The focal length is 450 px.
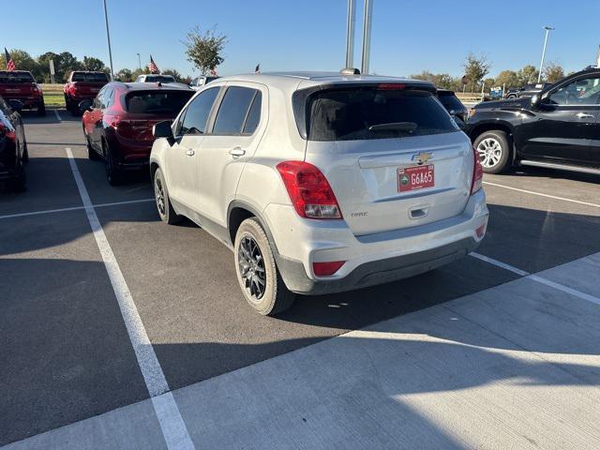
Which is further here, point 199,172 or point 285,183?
point 199,172

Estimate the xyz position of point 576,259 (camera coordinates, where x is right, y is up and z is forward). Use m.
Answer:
(2.82, -0.35, 4.61)

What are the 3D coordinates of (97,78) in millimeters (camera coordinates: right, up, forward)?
(-9480, 6885, 21188)

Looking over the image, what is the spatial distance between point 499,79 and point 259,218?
70235 millimetres

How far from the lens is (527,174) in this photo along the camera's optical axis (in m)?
8.98

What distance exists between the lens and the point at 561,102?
7.83 m

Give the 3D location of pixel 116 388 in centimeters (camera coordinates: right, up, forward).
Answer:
(-109, -97, 268)

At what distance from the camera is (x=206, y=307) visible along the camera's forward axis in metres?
3.65

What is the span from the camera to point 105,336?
323 centimetres

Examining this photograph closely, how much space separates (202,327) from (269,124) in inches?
62.0

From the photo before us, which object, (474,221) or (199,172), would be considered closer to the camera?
(474,221)

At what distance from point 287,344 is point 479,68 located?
159 ft

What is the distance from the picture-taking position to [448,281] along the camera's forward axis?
411cm

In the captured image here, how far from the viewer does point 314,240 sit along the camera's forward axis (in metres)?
2.84

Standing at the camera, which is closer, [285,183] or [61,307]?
[285,183]

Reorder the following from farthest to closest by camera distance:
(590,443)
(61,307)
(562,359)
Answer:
(61,307)
(562,359)
(590,443)

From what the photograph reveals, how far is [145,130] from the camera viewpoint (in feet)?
23.7

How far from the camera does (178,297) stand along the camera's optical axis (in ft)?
12.6

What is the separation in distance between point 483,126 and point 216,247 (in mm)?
6520

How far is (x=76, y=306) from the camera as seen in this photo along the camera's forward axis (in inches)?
144

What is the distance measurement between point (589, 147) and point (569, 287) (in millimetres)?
4556

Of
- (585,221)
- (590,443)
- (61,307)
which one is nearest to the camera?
(590,443)

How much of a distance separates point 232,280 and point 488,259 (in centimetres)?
260
